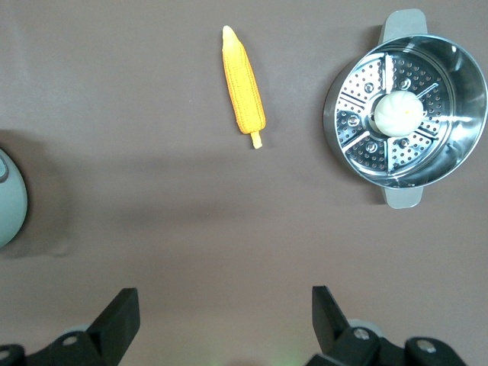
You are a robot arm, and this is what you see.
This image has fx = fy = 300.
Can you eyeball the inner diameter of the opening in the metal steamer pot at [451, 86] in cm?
23.4 cm
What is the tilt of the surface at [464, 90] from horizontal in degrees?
87°
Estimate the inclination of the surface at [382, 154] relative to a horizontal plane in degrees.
1°
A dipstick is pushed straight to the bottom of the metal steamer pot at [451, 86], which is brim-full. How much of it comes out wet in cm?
7.5 cm
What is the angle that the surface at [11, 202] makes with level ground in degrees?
89°
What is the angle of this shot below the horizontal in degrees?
77°
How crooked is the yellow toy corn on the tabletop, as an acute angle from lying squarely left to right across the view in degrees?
75°
